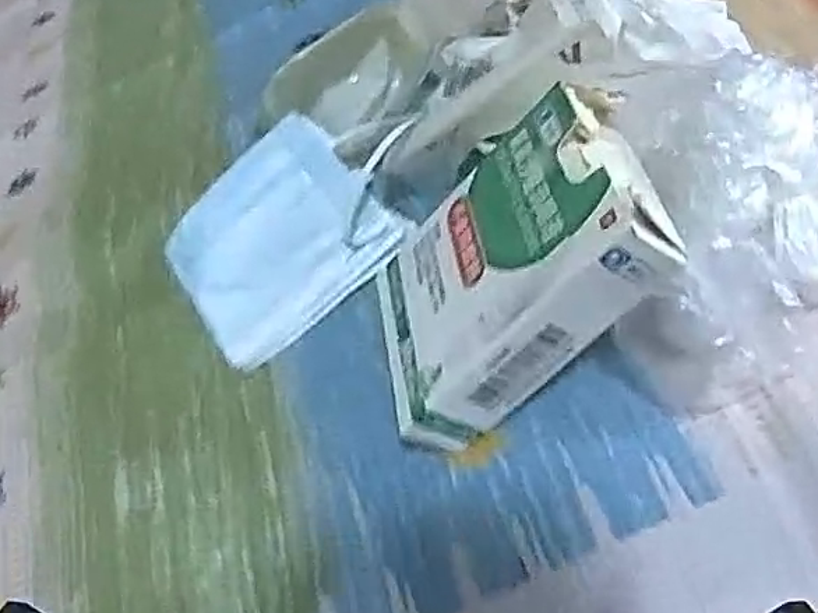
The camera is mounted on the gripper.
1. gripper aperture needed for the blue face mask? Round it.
8 centimeters
